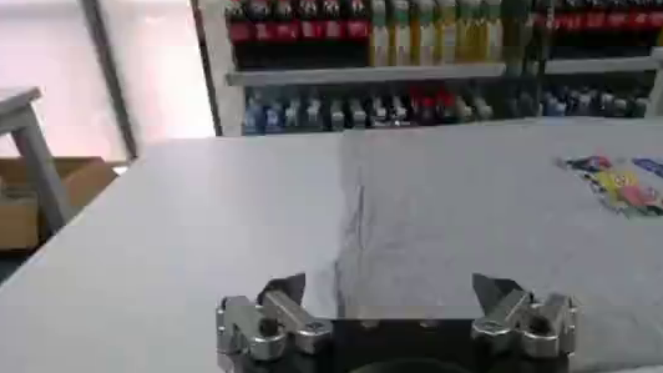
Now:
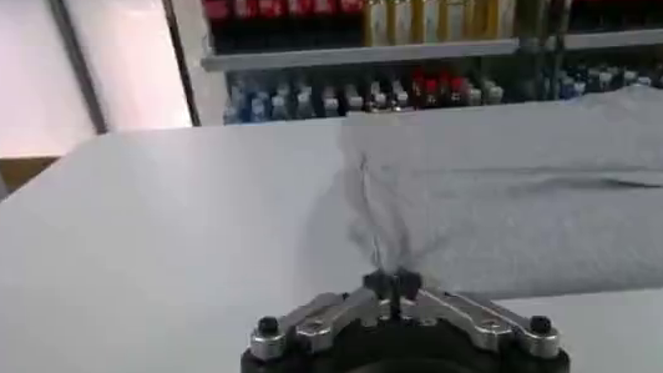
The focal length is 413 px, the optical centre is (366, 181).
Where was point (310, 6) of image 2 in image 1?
[322, 32]
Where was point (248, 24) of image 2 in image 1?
[267, 45]
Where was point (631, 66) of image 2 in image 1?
[609, 89]
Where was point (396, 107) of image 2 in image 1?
[396, 121]
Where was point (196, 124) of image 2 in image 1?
[219, 133]
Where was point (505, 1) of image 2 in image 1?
[494, 31]
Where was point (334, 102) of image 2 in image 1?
[340, 115]
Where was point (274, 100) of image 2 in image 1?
[287, 112]
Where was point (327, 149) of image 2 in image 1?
[331, 154]
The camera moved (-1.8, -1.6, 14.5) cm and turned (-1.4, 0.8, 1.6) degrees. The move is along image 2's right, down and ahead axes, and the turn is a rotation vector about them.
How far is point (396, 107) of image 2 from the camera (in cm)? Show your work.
Match in image 1: (396, 121)
Lens distortion: small
With the camera's turn undone = (396, 121) rotated by (1.4, -0.8, -1.6) degrees = (388, 110)
Shift in x = 388 − 396 = -8 px, too small to triangulate
Depth ≈ 123.6 cm
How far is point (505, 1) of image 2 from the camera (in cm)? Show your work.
Match in image 1: (494, 31)
Lens distortion: small
With the camera's turn undone = (494, 31) rotated by (1.4, -0.8, -1.6) degrees = (484, 17)
Shift in x = 484 − 505 = -21 px
Pixels from centre = 484 − 366 = 118 px
Depth = (focal length × move right − pixels from centre × move ahead) ÷ shift = (413 × (-1.8) − 118 × 14.5) ÷ (-21) = (-743.4 − 1711) ÷ (-21) = -2454.4 ÷ (-21) = 116.9 cm
